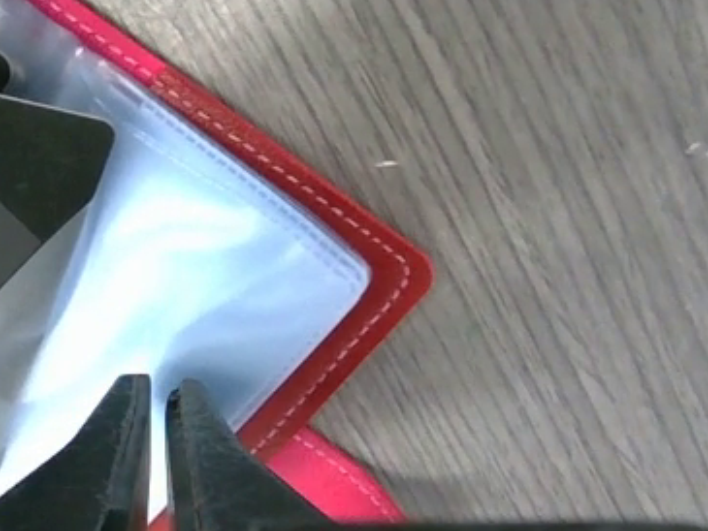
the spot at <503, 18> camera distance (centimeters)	14
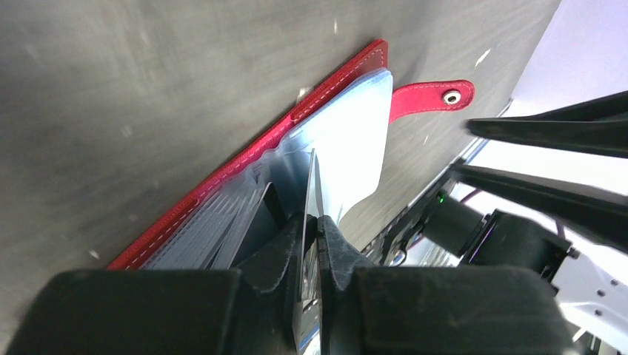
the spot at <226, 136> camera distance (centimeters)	10
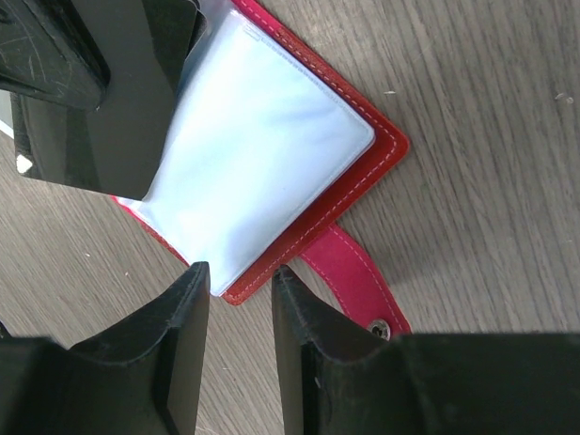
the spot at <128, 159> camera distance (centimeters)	15
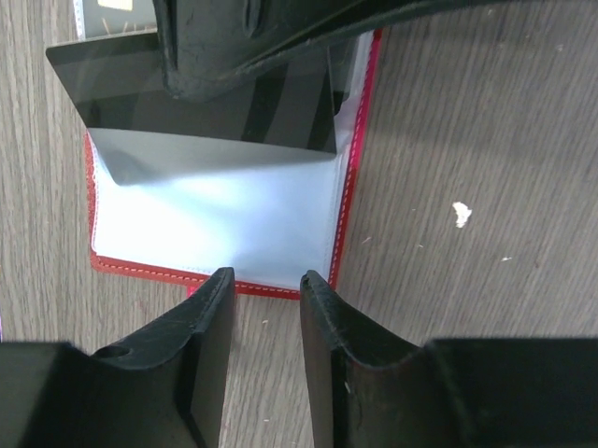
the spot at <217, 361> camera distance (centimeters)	10
